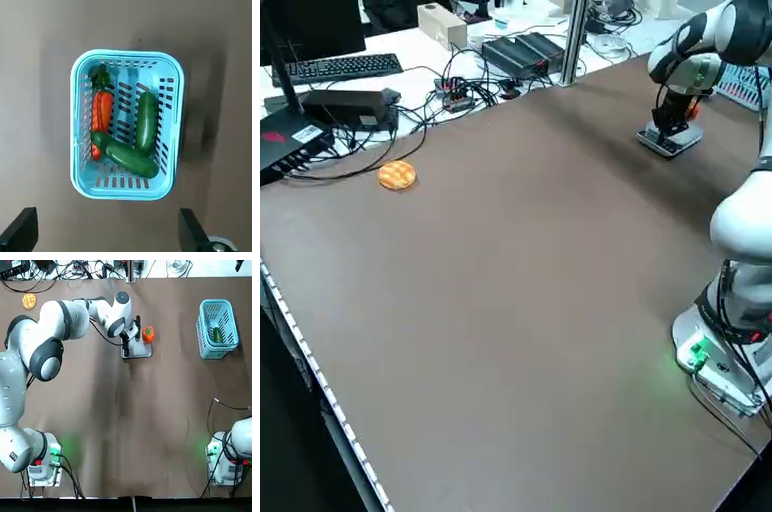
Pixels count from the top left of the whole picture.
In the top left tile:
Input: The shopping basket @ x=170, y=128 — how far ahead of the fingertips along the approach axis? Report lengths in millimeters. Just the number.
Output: 304
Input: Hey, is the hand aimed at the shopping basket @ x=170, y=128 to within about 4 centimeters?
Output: no
